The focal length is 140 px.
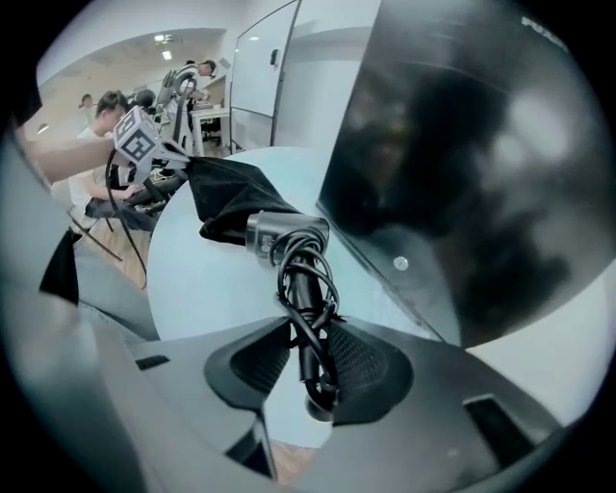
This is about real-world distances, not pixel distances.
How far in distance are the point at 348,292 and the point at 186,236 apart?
0.316m

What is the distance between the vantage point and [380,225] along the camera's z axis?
0.198 m

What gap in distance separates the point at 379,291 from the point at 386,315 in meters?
0.042

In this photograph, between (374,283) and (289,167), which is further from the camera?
(289,167)

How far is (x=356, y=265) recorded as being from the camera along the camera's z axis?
10.14 inches

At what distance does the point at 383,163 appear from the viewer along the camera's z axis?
0.160 meters

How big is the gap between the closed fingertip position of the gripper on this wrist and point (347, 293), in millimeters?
136

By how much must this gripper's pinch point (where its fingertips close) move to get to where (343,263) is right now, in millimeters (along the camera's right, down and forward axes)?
(69, -19, 151)

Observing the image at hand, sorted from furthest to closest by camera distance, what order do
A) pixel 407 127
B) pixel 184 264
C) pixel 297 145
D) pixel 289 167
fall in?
pixel 297 145 > pixel 289 167 > pixel 184 264 > pixel 407 127

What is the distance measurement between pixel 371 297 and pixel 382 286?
3.2 centimetres

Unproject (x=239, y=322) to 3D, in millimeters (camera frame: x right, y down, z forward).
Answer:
(-94, 105, 172)

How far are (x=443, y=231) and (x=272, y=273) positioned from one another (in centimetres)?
23.7

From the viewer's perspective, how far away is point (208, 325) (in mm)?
159

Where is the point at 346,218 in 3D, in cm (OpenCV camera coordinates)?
(6.7, -4.7, 24.8)

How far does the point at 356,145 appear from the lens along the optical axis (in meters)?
0.180

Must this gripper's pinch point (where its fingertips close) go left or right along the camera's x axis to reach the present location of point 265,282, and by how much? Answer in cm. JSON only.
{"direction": "left", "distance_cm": 6.0}

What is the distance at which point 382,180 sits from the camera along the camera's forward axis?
17.1cm

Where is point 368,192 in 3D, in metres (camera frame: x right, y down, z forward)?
(0.086, -0.076, 0.195)

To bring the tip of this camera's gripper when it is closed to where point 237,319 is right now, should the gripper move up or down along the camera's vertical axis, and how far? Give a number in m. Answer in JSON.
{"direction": "down", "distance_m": 0.049}

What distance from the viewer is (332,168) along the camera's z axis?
236mm

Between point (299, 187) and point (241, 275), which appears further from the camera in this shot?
point (299, 187)

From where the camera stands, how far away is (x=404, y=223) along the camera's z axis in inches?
6.58

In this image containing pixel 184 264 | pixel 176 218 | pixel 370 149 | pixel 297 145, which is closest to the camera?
pixel 370 149

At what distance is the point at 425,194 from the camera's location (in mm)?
133

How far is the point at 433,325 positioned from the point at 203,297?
358 mm

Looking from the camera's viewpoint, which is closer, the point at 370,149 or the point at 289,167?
the point at 370,149

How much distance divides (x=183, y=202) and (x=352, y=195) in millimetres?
388
